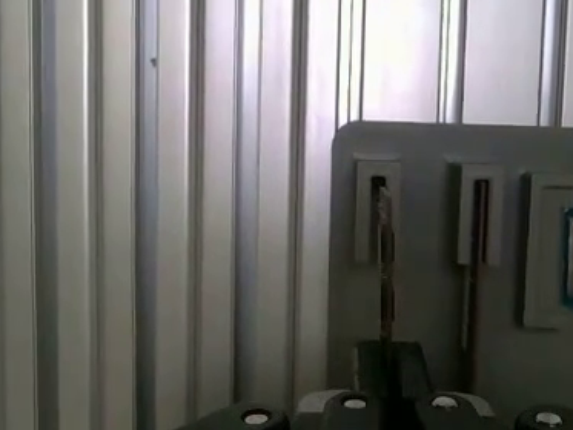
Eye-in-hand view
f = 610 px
(1) What depth does the camera see the point at 137,14 at (cm)? Just the number.
Solution: 23.7
(2) Report the depth value at the point at 14,248. In cm, please. Just the number.
Solution: 25.0
(3) I'd like to know the distance between the point at 14,248 and the point at 137,14. In cm, please. Just the number.
Solution: 10.4
(4) What's the distance from my viewpoint to the point at 258,115 (cm)? Just the number.
Solution: 23.6
(5) Give me the range from the camera to the point at 496,91. In cm, please. Just the number.
Solution: 22.6
(6) The point at 291,149 to the point at 487,155, how far (cm)? Just the number.
Solution: 7.5
(7) Depth reading at the point at 433,43 (cm)? Just the number.
Solution: 22.7
(8) depth of the point at 487,155
In cm, please. Just the number.
Solution: 22.0
